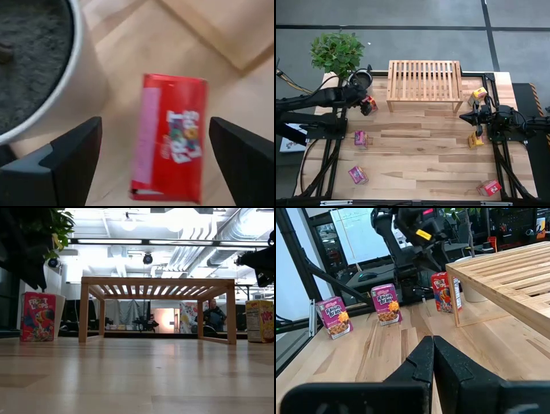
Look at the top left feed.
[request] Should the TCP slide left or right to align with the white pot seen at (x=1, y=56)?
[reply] Left
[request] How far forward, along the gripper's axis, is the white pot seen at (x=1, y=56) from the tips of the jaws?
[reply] About 3.0 cm
